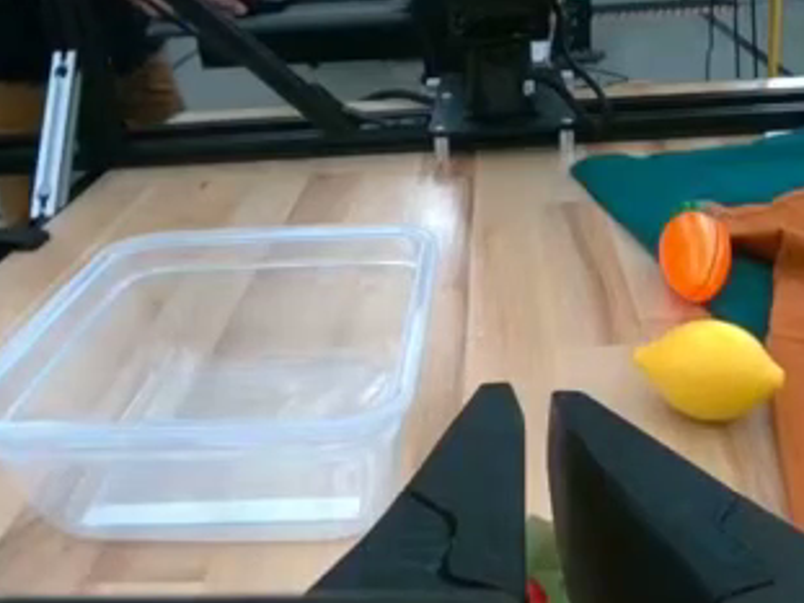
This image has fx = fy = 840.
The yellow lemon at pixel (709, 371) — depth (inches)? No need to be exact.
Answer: Roughly 14 inches.
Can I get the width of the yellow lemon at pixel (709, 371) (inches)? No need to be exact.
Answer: Roughly 2 inches.
